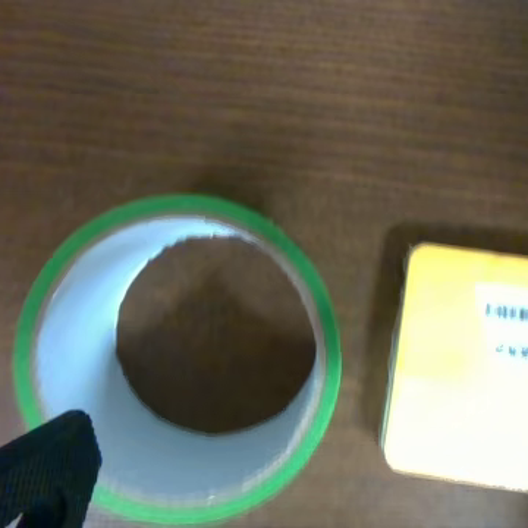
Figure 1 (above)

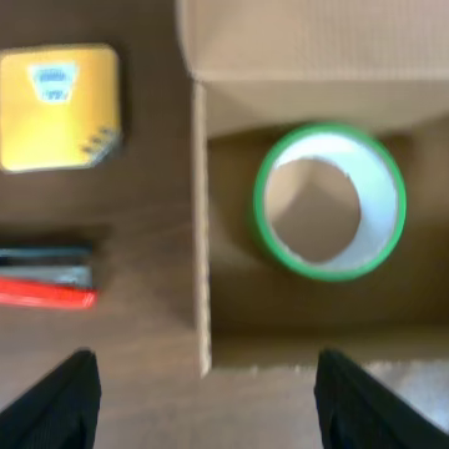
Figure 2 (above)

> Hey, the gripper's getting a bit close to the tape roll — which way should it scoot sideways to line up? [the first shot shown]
Left
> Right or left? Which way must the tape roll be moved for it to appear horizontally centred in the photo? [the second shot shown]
Left
